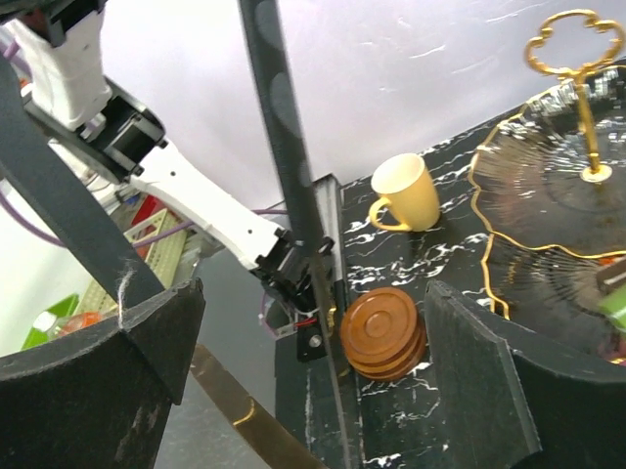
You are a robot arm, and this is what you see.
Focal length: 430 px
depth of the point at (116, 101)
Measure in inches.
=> 20.2in
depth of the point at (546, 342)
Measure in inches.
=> 3.5in
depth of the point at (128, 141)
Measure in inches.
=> 20.1in
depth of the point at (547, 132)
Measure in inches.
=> 11.7in
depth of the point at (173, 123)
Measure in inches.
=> 31.6in
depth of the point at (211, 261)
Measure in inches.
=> 37.2in
